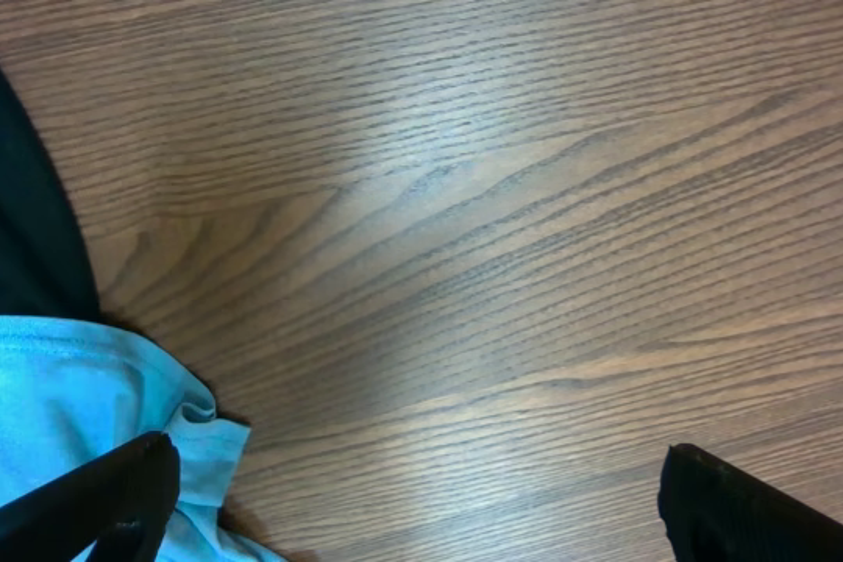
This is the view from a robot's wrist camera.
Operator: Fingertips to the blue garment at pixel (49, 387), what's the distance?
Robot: roughly 20.3 cm
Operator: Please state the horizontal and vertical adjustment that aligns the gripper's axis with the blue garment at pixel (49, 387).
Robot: left by 16.2 cm, down by 6.5 cm
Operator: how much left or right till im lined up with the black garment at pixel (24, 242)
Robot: left by 17.4 cm
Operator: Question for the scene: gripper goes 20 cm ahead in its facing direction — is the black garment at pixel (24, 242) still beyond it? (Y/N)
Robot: N
